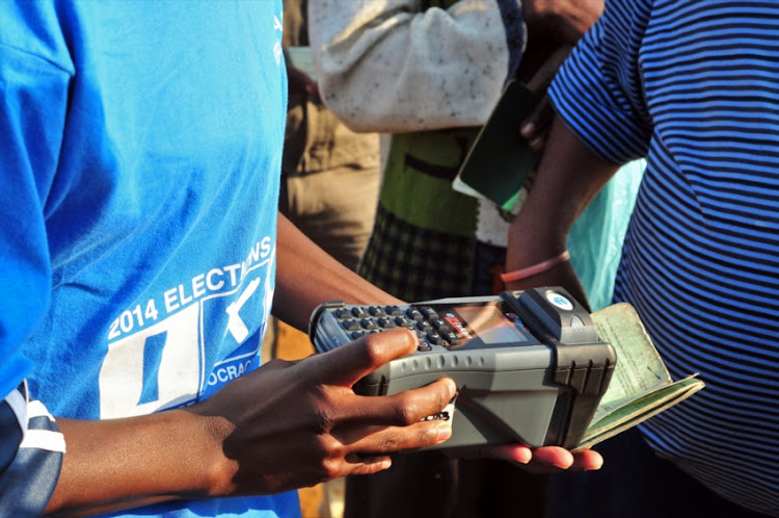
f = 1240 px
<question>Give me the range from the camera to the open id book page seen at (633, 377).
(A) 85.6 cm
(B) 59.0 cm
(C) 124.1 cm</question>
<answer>(A)</answer>
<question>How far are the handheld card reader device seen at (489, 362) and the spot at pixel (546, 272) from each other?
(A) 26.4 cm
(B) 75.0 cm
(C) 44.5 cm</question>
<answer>(C)</answer>
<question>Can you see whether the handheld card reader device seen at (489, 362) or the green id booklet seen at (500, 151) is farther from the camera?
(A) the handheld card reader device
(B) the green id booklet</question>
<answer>(B)</answer>
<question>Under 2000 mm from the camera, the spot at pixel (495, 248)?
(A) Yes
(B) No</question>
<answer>(A)</answer>
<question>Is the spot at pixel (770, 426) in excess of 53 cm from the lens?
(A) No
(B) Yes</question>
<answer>(B)</answer>
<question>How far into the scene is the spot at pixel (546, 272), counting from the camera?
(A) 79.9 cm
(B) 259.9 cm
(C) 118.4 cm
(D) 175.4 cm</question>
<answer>(C)</answer>
